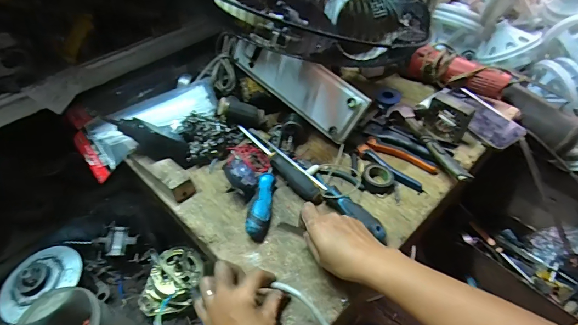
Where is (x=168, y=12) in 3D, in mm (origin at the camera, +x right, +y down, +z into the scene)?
(-257, -320, 757)

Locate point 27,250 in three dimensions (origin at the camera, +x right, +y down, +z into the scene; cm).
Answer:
(-60.0, 20.0, 81.1)

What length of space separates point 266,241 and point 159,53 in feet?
1.630

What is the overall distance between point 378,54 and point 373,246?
385 millimetres

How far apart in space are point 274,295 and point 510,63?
0.815 metres

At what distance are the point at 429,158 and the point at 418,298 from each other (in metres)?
0.327

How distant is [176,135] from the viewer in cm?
64.8

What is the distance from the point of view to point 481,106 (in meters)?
0.704

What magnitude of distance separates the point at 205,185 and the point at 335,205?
0.222 m

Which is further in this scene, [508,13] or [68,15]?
[508,13]

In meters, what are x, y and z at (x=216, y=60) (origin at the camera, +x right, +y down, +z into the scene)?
(-0.141, -0.200, 0.692)

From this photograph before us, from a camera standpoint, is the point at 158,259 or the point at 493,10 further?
the point at 493,10

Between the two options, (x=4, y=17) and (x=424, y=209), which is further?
(x=4, y=17)

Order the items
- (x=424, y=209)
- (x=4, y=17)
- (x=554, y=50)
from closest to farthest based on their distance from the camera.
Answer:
(x=424, y=209), (x=4, y=17), (x=554, y=50)

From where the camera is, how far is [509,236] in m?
0.838

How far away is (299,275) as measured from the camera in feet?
1.636

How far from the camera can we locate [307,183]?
1.890ft

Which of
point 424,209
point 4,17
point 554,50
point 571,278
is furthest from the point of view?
point 554,50

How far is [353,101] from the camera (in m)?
0.602

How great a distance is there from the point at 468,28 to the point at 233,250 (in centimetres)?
85.0

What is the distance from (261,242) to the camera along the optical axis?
531 millimetres

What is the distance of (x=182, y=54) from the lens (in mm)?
853

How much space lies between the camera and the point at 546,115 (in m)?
0.727
